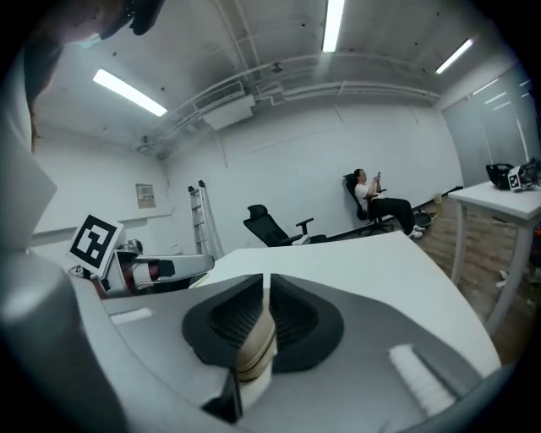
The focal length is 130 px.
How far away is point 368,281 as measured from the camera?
20.7cm

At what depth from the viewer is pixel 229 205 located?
238.3cm

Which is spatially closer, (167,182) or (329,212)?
(329,212)

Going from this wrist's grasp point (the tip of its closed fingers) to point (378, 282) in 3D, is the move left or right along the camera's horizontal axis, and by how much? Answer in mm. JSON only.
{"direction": "right", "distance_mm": 228}

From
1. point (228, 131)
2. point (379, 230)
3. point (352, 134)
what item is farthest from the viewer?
point (228, 131)

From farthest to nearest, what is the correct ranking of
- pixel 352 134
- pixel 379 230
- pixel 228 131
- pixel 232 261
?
pixel 228 131 > pixel 352 134 > pixel 379 230 > pixel 232 261

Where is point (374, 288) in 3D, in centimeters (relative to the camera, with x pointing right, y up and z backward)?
(20.6, -14.9, -18.2)

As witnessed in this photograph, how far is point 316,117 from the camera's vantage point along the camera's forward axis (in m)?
2.027

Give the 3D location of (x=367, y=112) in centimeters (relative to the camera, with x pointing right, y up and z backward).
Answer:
(200.5, 202.2, -179.7)

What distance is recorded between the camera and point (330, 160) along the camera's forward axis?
6.738 ft

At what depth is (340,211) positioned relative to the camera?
2.084 meters

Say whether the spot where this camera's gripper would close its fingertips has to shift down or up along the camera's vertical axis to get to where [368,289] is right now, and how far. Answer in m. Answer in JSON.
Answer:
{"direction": "down", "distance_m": 0.099}

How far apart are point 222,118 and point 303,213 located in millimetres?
2223

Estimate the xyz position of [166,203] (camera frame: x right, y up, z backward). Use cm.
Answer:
(-233.8, 19.3, -249.7)

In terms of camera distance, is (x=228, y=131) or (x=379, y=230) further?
(x=228, y=131)

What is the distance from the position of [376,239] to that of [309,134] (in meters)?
2.332

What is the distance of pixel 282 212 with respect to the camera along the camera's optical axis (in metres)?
2.256

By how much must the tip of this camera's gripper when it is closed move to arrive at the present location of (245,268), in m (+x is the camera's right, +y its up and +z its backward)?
(-0.079, -0.161, -0.347)

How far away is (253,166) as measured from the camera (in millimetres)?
2281

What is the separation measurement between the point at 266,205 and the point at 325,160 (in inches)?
52.07

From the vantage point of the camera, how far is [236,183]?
7.687 ft

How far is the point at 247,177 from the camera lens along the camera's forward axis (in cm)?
230.8

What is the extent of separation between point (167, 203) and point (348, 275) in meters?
3.402

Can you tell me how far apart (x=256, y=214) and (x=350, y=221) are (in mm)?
1723

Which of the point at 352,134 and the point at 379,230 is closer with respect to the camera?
the point at 379,230

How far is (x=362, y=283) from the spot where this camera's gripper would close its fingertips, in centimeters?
24.8

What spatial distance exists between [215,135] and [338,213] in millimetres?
2864
